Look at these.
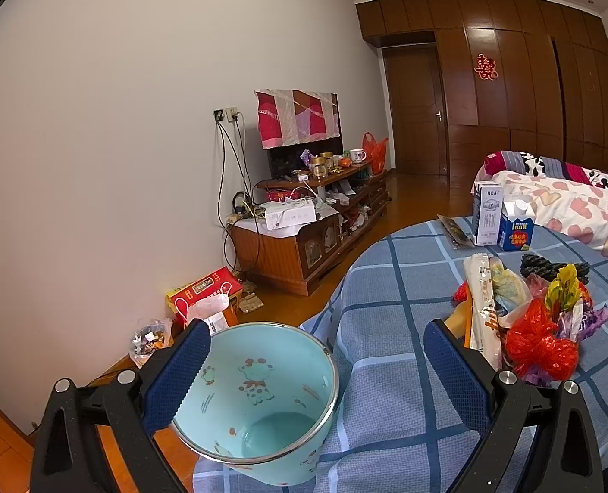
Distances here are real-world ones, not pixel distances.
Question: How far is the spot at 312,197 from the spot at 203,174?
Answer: 0.639 metres

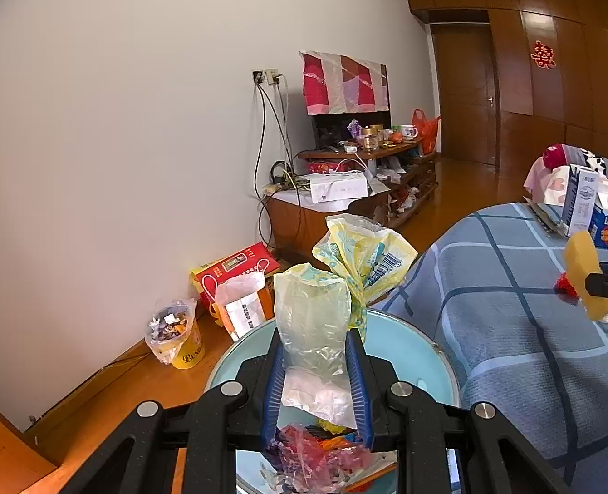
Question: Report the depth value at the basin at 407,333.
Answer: 0.259 metres

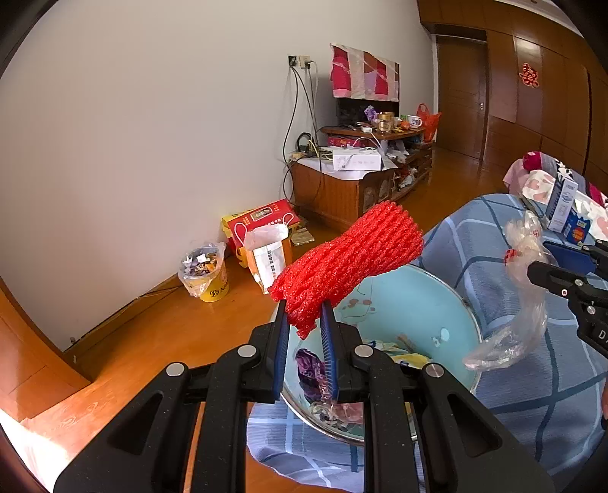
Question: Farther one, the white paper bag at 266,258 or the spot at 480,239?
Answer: The white paper bag at 266,258

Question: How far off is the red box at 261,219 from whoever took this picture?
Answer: 1.126 metres

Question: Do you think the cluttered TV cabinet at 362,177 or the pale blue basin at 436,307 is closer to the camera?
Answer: The pale blue basin

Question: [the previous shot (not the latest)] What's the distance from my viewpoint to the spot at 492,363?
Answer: 0.184 metres

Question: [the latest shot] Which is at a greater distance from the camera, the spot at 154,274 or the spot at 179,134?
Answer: The spot at 154,274

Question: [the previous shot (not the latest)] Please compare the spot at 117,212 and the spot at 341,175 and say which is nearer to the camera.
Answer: The spot at 117,212

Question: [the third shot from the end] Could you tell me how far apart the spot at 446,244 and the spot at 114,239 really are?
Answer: 1.260 metres

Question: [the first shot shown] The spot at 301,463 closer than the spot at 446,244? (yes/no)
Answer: Yes

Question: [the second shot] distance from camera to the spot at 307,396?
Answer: 0.116 metres

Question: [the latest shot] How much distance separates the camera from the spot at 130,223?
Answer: 0.837 metres

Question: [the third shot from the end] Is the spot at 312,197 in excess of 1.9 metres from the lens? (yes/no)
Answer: No

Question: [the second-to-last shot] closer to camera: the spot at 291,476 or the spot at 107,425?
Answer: The spot at 291,476

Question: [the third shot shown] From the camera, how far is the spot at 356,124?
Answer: 1.399 metres

